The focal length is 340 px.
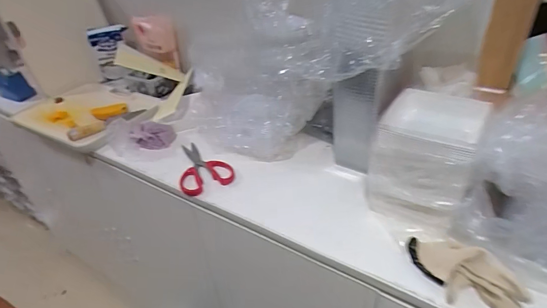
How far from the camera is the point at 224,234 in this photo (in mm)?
983

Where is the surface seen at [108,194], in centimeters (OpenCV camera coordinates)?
(-49.6, 12.1, 103.3)

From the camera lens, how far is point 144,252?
3.496ft

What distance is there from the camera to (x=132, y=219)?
103.8 cm

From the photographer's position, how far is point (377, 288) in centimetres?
50.1

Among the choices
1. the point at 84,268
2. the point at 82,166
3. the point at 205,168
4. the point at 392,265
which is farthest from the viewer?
the point at 84,268

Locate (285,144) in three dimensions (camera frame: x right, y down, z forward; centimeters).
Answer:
(2.5, -2.0, 71.5)

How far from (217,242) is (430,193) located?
66.6cm

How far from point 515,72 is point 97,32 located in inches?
47.32

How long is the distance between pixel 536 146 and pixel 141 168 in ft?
2.361

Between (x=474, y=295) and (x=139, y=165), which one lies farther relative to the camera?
(x=139, y=165)

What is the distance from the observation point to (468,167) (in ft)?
1.507

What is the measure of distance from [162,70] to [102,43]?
10.15 inches

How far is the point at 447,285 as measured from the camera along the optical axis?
47.0 cm

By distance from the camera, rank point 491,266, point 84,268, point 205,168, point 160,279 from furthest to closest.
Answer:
point 84,268 → point 160,279 → point 205,168 → point 491,266

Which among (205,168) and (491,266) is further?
(205,168)

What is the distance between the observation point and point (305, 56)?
22.82 inches

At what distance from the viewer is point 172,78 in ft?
3.474

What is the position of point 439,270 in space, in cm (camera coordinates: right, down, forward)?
(22.5, 15.8, 46.7)

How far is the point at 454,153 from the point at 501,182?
74mm

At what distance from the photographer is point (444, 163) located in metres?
0.470

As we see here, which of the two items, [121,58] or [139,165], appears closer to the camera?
[139,165]

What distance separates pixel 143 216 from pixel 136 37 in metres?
0.606
